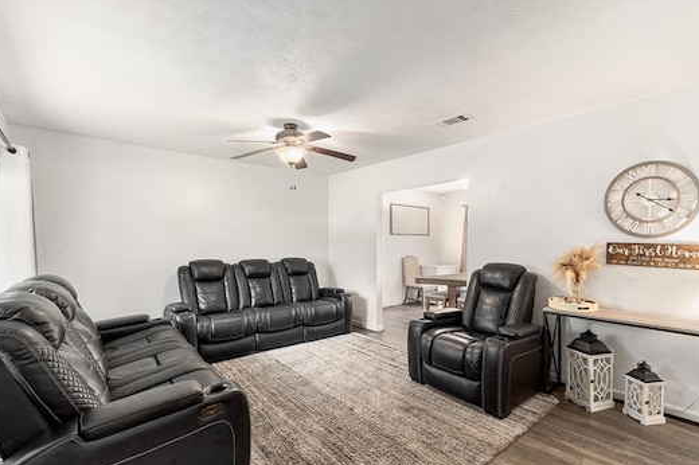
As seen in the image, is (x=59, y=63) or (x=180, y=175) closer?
(x=59, y=63)

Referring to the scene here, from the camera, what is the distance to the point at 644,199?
260 cm

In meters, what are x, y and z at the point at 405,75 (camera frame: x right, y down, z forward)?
(0.41, -1.10, 2.41)

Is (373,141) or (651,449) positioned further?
(373,141)

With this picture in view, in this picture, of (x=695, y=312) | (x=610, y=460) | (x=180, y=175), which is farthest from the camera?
(x=180, y=175)

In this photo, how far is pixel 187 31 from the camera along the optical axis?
6.59 feet

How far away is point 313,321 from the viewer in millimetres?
4722

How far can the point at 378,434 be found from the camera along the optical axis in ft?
7.80

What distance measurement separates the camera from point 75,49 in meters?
2.26

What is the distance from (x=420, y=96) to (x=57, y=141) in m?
4.01

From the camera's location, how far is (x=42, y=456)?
1.38 m

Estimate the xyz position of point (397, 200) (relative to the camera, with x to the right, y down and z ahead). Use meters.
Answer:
(1.03, -0.65, 7.03)

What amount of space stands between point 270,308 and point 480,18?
396cm

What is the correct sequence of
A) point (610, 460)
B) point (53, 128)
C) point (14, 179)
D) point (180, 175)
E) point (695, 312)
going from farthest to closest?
point (180, 175), point (53, 128), point (14, 179), point (695, 312), point (610, 460)

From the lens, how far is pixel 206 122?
354 cm

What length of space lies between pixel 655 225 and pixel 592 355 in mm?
1176

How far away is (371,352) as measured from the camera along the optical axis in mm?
4160

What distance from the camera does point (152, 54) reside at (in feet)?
7.47

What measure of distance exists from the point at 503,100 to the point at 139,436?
3177 millimetres

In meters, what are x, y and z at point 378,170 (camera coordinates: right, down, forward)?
(0.47, -0.94, 5.17)

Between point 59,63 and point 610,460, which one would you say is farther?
point 59,63

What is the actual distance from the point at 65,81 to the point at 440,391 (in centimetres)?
388

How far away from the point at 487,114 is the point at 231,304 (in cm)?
381
